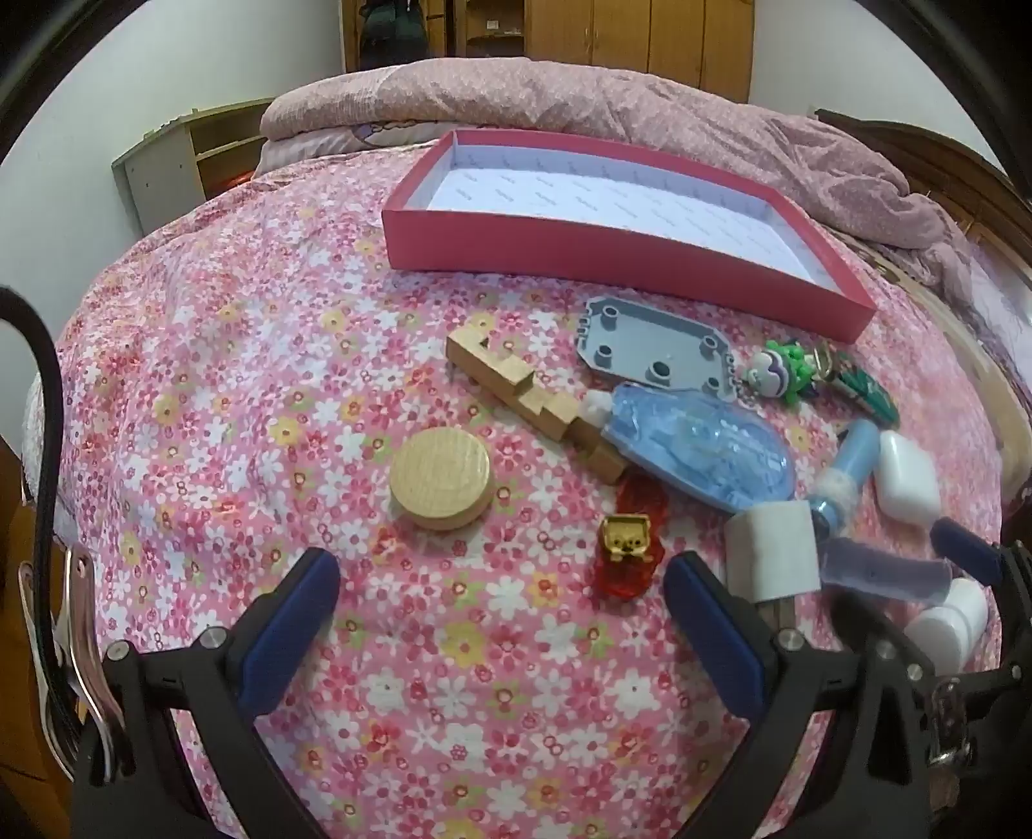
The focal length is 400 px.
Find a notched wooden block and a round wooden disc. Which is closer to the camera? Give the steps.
Notched wooden block: at (516, 394), depth ≈ 13.1 cm
Round wooden disc: at (442, 479), depth ≈ 11.1 cm
Comparison: 11.1 < 13.1
Answer: round wooden disc
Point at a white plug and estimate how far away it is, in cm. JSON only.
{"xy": [771, 555], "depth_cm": 8.6}
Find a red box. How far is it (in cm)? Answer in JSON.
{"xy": [600, 249], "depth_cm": 15.4}
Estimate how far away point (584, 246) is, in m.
0.154
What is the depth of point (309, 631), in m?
0.083
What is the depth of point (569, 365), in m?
0.146
